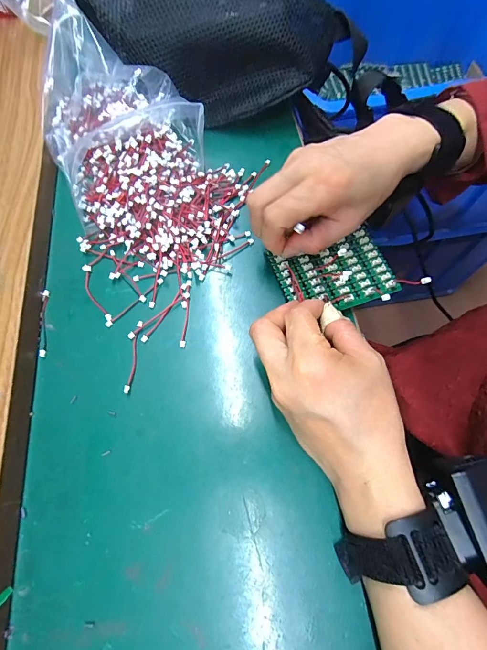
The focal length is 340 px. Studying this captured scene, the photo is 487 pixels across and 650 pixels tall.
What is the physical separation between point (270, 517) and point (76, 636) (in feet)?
0.434

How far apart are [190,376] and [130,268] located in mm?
111

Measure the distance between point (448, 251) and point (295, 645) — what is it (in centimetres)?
85.1

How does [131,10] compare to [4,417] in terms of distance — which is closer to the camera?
[4,417]

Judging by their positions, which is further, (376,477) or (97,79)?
(97,79)

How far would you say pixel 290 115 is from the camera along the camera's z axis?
35.3 centimetres

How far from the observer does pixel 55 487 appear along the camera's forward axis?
232mm

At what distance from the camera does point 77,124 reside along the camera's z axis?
1.092ft

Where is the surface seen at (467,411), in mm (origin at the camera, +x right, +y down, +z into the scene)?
(211, 82, 323)

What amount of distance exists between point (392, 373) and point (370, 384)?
0.204 metres

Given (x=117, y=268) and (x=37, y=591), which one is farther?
(x=117, y=268)

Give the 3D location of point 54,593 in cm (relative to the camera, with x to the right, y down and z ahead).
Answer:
(-11.7, 16.5, 21.1)

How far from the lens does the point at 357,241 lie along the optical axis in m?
0.287

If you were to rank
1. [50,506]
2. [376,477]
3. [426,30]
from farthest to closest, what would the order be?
[426,30], [50,506], [376,477]

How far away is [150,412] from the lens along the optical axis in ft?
0.822

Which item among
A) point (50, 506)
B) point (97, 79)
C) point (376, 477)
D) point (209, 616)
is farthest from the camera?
point (97, 79)

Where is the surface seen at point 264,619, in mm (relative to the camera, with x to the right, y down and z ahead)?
(13, 177, 207)

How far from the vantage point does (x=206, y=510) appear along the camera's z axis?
0.227 meters

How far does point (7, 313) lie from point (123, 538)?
17.8 cm

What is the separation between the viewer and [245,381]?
25.8cm

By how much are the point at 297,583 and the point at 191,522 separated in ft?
0.245

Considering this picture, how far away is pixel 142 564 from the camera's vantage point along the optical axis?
0.707 ft

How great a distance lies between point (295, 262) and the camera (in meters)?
0.282
